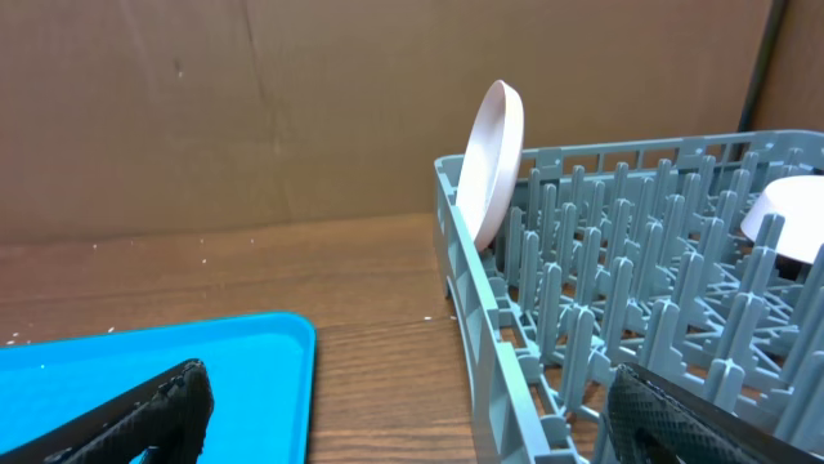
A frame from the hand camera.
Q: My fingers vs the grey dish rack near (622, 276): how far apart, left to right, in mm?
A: Right: 155 mm.
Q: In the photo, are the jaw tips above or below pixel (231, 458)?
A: Above.
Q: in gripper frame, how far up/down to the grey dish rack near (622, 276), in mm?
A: Down: 85 mm.
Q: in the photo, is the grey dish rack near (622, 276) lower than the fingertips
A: No.
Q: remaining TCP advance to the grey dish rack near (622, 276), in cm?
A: About 19.1 cm.
